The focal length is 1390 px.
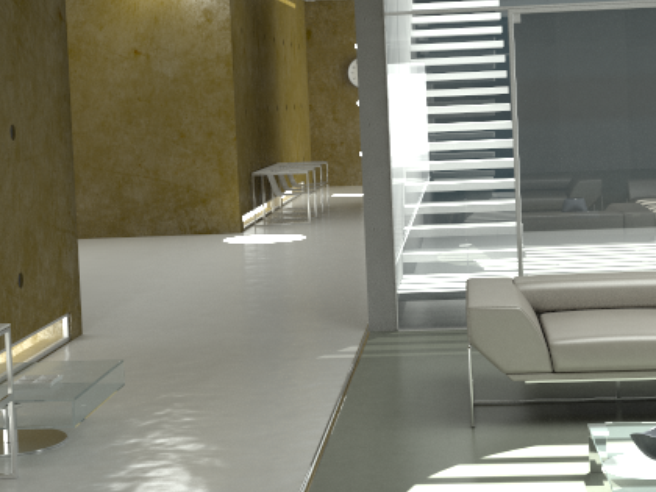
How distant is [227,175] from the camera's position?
16544mm

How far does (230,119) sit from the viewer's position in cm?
1647

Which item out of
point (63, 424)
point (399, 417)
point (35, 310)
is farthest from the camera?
point (35, 310)

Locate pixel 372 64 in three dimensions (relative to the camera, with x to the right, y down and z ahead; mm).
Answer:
(295, -1203, 9135)

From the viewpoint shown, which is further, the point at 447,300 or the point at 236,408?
the point at 447,300

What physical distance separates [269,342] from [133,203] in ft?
26.0

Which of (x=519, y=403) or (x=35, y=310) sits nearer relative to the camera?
(x=519, y=403)

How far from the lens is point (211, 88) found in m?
16.4

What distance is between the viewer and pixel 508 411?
6849 millimetres

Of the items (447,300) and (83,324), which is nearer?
(447,300)

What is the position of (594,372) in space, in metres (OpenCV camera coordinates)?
(1.23, 0.58, 6.46)

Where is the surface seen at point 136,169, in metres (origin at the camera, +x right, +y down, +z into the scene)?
(-2.30, -0.92, 16.64)

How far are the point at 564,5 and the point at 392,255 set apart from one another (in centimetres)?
200

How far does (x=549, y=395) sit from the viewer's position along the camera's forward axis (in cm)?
715

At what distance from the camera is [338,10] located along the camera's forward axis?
24084mm

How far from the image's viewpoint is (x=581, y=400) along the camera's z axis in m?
6.98

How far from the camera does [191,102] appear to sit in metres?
16.5

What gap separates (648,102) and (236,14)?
28.5 ft

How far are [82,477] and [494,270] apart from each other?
3.92m

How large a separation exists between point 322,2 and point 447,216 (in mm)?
15468

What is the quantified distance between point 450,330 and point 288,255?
500 cm

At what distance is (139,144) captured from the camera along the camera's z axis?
16600 millimetres

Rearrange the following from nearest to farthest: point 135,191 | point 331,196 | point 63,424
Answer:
1. point 63,424
2. point 135,191
3. point 331,196
